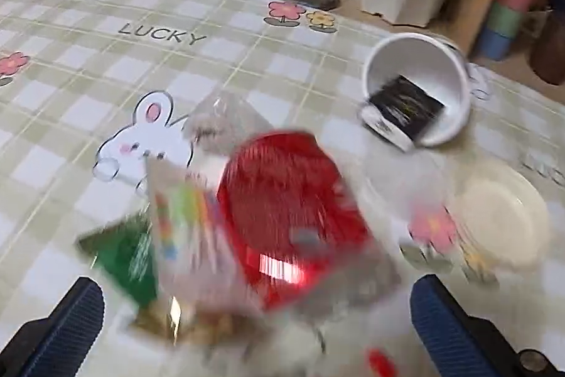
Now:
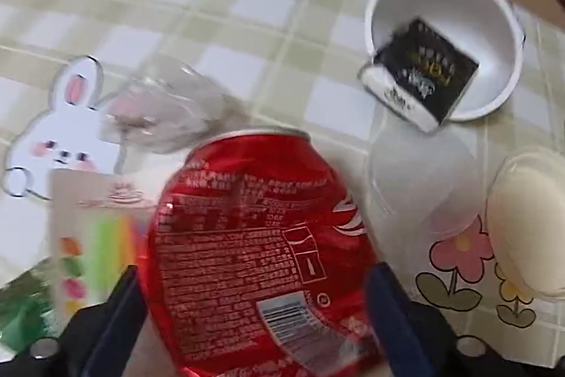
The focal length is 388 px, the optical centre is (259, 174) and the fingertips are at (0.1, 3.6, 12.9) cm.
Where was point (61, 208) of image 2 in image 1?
[152, 180]
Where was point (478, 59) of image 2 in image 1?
[443, 102]
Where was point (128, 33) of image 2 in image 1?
[190, 78]
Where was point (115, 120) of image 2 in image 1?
[190, 129]
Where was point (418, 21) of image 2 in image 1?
[400, 77]
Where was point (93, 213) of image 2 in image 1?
[175, 186]
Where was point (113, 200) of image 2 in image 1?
[189, 181]
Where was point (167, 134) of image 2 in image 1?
[227, 142]
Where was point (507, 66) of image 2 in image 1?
[460, 105]
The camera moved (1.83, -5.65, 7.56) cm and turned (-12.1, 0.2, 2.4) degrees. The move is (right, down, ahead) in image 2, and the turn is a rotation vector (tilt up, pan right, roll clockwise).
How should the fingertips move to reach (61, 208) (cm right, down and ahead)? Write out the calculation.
In image 1: (152, 180)
Lens distortion: significant, but it mostly cancels in the depth
Corrected for the turn = (152, 180) rotated by (12.1, -0.2, -2.4) degrees = (147, 102)
Disparity in y = 102 - 208 = -106 px
Pixels from centre = 102 - 174 = -72 px
Depth = (focal length * move down - pixels from centre * move ahead) / disparity = (388 * (-5.65) - (-72) * 7.56) / (-106) = (-2192.2 - (-544.32)) / (-106) = -1647.88 / (-106) = 15.5 cm
Right of the camera ~ -8.7 cm
Down from the camera ~ 1.5 cm
Offset = (right, down, depth) - fingertips = (-8.7, 1.5, 15.5) - (0.1, 3.6, 12.9) = (-8.8, -2.1, 2.6) cm
Is that point where the fingertips would close? no
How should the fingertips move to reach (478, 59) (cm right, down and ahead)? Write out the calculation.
In image 1: (443, 102)
Lens distortion: too large to triangulate
Estimated depth ~ 18.7 cm
Right of the camera ~ 12.4 cm
Down from the camera ~ -6.5 cm
Offset = (right, down, depth) - fingertips = (12.4, -6.5, 18.7) - (0.1, 3.6, 12.9) = (12.3, -10.1, 5.8) cm
Is that point where the fingertips would close? no
